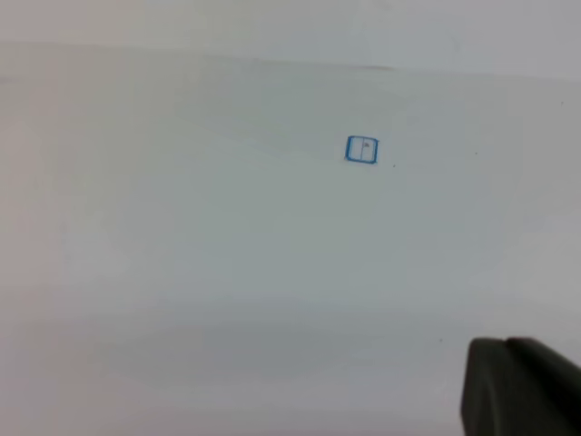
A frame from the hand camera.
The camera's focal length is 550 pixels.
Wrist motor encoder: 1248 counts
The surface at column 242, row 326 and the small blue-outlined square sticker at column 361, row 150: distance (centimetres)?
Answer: 22.4 cm
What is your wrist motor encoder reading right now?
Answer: My wrist motor encoder reads 1248 counts.
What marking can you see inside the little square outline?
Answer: A thin dividing line and a small dark mark
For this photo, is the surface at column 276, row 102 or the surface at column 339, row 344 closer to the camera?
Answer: the surface at column 339, row 344
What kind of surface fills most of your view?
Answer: A plain, pale, smooth surface
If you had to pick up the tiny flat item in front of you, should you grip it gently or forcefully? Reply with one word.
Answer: Gently
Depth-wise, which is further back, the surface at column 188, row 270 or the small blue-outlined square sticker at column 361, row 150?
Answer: the small blue-outlined square sticker at column 361, row 150
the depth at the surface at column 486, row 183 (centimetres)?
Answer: 47.1 cm
